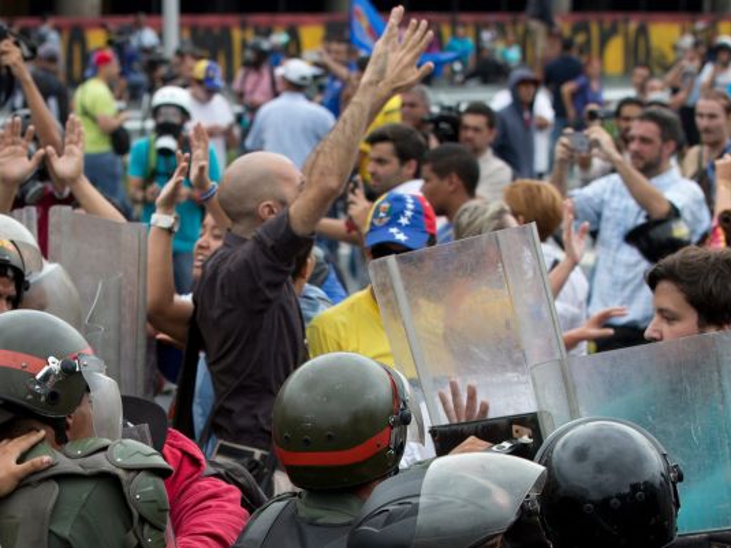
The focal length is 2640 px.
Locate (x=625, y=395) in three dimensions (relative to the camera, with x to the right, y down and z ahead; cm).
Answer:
(54, 25, 548)

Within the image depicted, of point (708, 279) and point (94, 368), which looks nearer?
point (94, 368)

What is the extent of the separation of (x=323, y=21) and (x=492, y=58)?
7740mm

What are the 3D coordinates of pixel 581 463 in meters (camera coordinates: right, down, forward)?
(0.34, 0.30, 4.14)

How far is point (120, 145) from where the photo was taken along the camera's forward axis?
21.4 metres

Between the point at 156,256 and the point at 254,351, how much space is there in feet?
2.13

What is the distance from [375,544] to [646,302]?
7975mm

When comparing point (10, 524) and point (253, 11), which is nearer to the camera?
point (10, 524)

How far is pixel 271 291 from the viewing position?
7.78 metres

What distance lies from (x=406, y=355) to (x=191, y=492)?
0.74 meters

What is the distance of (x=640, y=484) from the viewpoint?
4.09m

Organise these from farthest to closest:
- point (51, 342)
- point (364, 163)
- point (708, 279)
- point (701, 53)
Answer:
point (701, 53) → point (364, 163) → point (708, 279) → point (51, 342)

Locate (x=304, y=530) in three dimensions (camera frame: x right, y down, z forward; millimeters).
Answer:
(-116, 483, 4973)

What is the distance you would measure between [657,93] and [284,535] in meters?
21.8

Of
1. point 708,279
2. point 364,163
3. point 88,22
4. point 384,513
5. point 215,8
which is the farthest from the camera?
point 215,8

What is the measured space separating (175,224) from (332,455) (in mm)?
3853

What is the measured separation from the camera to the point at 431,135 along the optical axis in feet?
60.3

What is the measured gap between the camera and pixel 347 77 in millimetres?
22721

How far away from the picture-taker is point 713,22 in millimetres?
69630

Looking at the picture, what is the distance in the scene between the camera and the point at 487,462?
4.18 meters

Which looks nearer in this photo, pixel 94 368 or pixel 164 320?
pixel 94 368

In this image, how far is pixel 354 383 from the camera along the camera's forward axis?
4966mm

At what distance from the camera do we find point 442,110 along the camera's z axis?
18245mm
